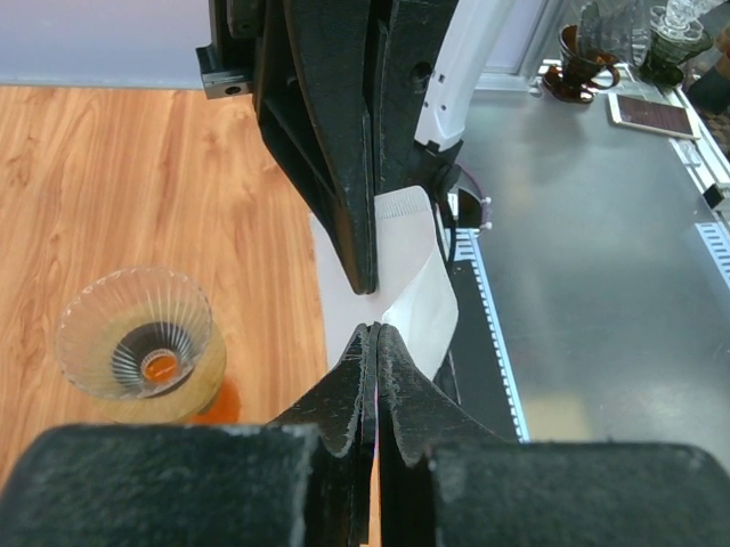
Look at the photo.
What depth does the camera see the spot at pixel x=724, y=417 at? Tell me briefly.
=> 53.9 cm.
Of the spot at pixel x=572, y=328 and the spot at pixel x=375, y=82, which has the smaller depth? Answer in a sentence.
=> The spot at pixel x=375, y=82 is in front.
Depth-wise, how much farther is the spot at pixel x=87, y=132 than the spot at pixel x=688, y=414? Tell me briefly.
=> Approximately 13.0 cm.
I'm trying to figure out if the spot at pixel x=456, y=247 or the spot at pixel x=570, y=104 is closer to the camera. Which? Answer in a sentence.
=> It looks like the spot at pixel x=456, y=247 is nearer.
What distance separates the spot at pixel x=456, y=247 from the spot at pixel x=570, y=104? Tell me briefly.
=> 38.5 cm
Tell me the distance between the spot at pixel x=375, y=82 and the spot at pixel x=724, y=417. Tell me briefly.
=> ~60.6 cm
